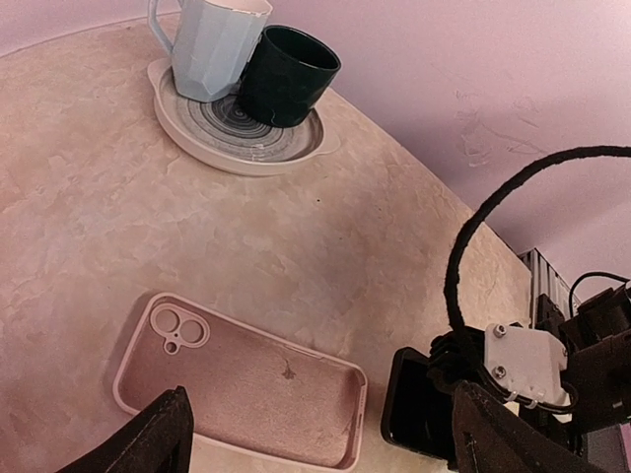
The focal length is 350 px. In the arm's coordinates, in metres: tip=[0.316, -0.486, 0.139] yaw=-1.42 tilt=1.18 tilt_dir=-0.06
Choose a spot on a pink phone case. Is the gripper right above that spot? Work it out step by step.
Pink phone case: at (270, 398)
Where the gripper would land: (225, 439)
Error right in the image ≈ 0.028 m
Error up in the image ≈ 0.031 m
Image right, in the arm's axes = (cos(yaw), sin(yaw)) = (cos(-1.42), sin(-1.42)) = (0.150, -0.989)
Image up, in the arm's axes = (-sin(yaw), cos(yaw)) = (0.989, 0.150)
Move = error right · image right + error up · image up = 0.028 · (0.150, -0.989) + 0.031 · (0.989, 0.150) = (0.035, -0.023) m
New position = tip + move = (0.316, -0.486) + (0.035, -0.023) = (0.351, -0.509) m
Length of the move = √(0.035² + (-0.023)²) = 0.042 m
Lined up (within 0.02 m)? 0.042 ≥ 0.02, so no
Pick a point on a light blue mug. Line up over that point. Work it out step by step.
Light blue mug: at (218, 34)
Where the gripper would land: (225, 439)
Error right in the image ≈ -0.080 m
Error up in the image ≈ 0.278 m
Image right, in the arm's axes = (cos(yaw), sin(yaw)) = (cos(-1.42), sin(-1.42)) = (0.150, -0.989)
Image up, in the arm's axes = (-sin(yaw), cos(yaw)) = (0.989, 0.150)
Move = error right · image right + error up · image up = -0.080 · (0.150, -0.989) + 0.278 · (0.989, 0.150) = (0.263, 0.121) m
New position = tip + move = (0.316, -0.486) + (0.263, 0.121) = (0.579, -0.365) m
Length of the move = √(0.263² + 0.121²) = 0.289 m
Already lined up (within 0.02 m)? 0.289 ≥ 0.02, so no
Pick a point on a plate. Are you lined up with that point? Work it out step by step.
Plate: at (213, 132)
Where the gripper would land: (225, 439)
Error right in the image ≈ -0.053 m
Error up in the image ≈ 0.256 m
Image right, in the arm's axes = (cos(yaw), sin(yaw)) = (cos(-1.42), sin(-1.42)) = (0.150, -0.989)
Image up, in the arm's axes = (-sin(yaw), cos(yaw)) = (0.989, 0.150)
Move = error right · image right + error up · image up = -0.053 · (0.150, -0.989) + 0.256 · (0.989, 0.150) = (0.245, 0.091) m
New position = tip + move = (0.316, -0.486) + (0.245, 0.091) = (0.561, -0.395) m
Length of the move = √(0.245² + 0.091²) = 0.261 m
Lined up (within 0.02 m)? 0.261 ≥ 0.02, so no
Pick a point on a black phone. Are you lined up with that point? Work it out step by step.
Black phone: at (412, 423)
Where the gripper would land: (225, 439)
Error right in the image ≈ 0.115 m
Error up in the image ≈ 0.011 m
Image right, in the arm's axes = (cos(yaw), sin(yaw)) = (cos(-1.42), sin(-1.42)) = (0.150, -0.989)
Image up, in the arm's axes = (-sin(yaw), cos(yaw)) = (0.989, 0.150)
Move = error right · image right + error up · image up = 0.115 · (0.150, -0.989) + 0.011 · (0.989, 0.150) = (0.028, -0.112) m
New position = tip + move = (0.316, -0.486) + (0.028, -0.112) = (0.344, -0.598) m
Length of the move = √(0.028² + (-0.112)²) = 0.115 m
Lined up (within 0.02 m)? 0.115 ≥ 0.02, so no
